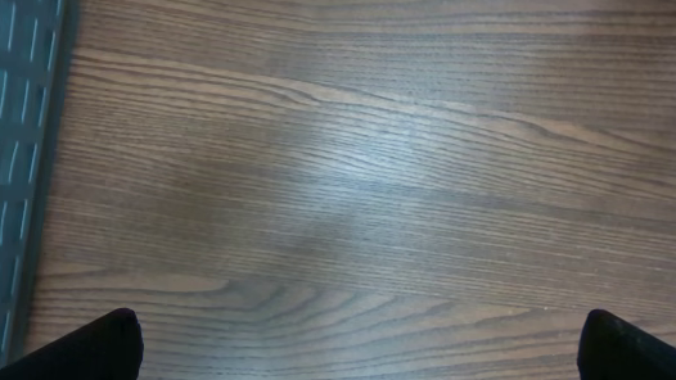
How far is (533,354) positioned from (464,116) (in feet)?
0.702

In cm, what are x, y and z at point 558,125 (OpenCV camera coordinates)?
(18.9, -5.6, 34.9)

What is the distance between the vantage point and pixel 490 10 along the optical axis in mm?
342

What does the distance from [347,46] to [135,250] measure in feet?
0.753

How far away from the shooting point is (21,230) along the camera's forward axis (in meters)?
0.292

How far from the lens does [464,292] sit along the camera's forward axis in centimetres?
34.6

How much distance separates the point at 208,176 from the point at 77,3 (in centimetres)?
16.1

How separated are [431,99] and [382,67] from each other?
48 mm

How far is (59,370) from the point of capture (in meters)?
0.072

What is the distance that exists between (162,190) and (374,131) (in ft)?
0.562

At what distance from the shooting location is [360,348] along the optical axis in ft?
1.117

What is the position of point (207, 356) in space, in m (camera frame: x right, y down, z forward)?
(-0.102, 0.130, 0.331)

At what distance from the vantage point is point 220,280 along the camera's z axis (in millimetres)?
330

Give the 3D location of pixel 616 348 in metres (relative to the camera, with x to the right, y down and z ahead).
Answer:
(0.054, 0.031, 0.078)

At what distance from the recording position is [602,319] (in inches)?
3.42

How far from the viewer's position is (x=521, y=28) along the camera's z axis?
34.4 cm

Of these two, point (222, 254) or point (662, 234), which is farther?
point (662, 234)

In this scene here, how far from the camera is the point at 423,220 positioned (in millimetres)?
342

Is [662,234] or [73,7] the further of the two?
[662,234]

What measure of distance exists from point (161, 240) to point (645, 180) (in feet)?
1.354
